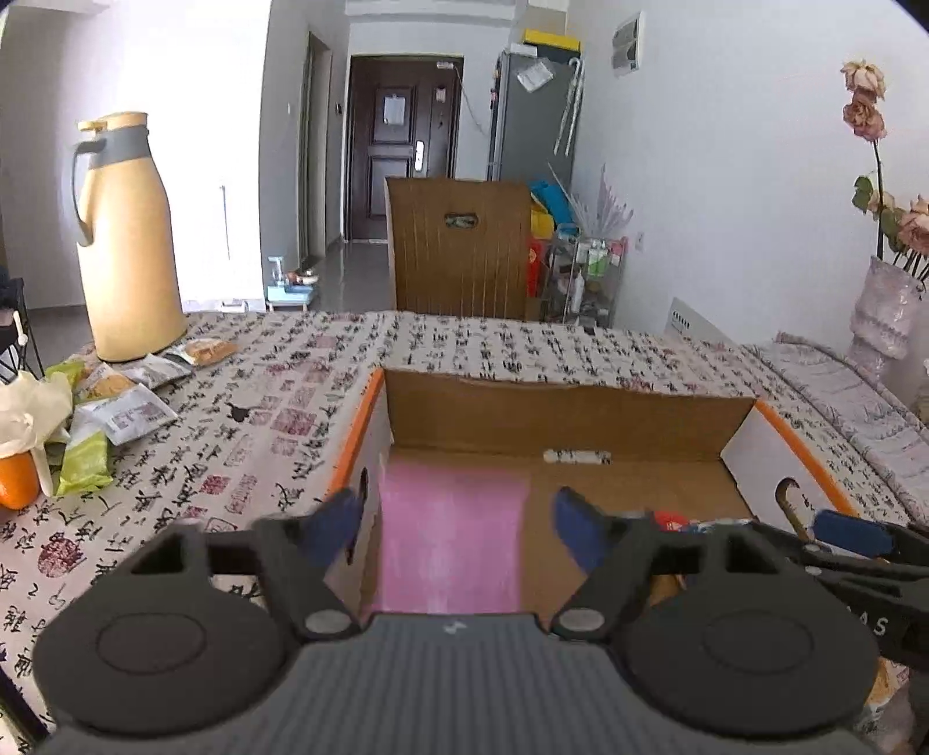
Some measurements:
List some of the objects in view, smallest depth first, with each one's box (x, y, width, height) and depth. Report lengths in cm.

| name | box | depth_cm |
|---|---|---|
| snack packet | [87, 384, 91, 62] | 31.3 |
| snack packet | [76, 364, 59, 39] | 34.3 |
| open cardboard box | [328, 370, 524, 254] | 34.9 |
| yellow thermos jug | [67, 112, 119, 250] | 36.4 |
| snack packet | [118, 354, 74, 36] | 38.7 |
| snack packet | [167, 338, 71, 29] | 43.7 |
| brown wooden chair | [387, 178, 144, 142] | 107.0 |
| gray refrigerator | [488, 52, 87, 136] | 249.7 |
| dark brown door | [348, 57, 111, 183] | 384.3 |

